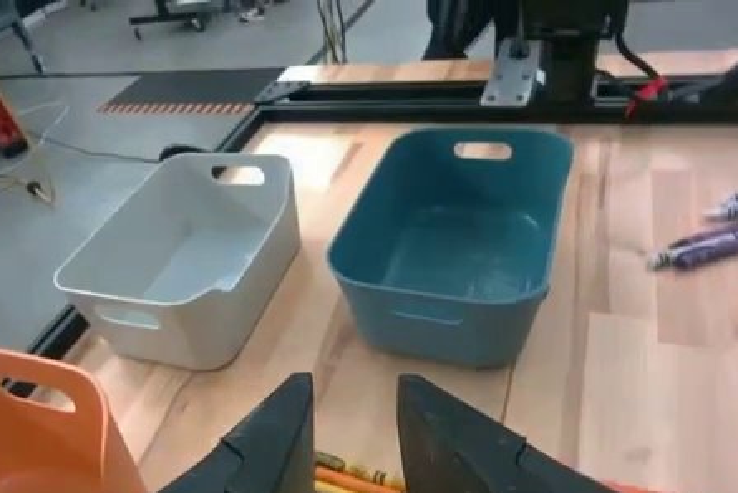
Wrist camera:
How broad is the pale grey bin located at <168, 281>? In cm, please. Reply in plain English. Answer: In reality, the pale grey bin located at <168, 281> is 21 centimeters wide.
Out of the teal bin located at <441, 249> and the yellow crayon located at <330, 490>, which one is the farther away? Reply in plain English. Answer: Of the teal bin located at <441, 249> and the yellow crayon located at <330, 490>, the one farther from the camera is the teal bin.
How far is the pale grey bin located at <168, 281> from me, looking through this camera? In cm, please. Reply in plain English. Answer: The pale grey bin located at <168, 281> appears at a camera distance of 51 centimeters.
